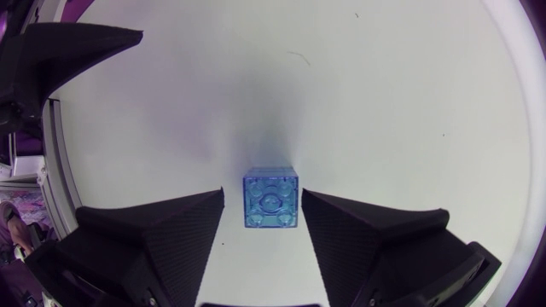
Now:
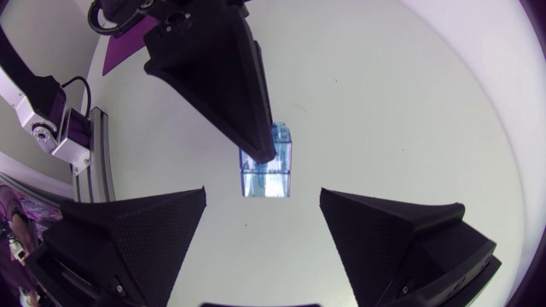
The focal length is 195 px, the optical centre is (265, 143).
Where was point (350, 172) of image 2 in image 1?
[373, 169]
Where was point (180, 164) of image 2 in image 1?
[129, 159]
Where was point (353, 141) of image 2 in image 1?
[382, 118]
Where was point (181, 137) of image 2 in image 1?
[125, 120]
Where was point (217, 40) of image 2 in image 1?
moved
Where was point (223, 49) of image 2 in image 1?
moved
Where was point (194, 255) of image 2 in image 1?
hidden
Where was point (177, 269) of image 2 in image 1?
on the gripper
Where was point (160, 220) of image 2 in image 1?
on the gripper
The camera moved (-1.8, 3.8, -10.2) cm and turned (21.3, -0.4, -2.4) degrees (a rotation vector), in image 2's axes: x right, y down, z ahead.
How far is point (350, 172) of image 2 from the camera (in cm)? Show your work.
Same point in image 1: (373, 169)
Lens distortion: too large to triangulate
Depth ~ 22.2 cm
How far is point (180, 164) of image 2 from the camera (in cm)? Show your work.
Same point in image 1: (129, 159)
Lens distortion: too large to triangulate
Depth ~ 24.1 cm
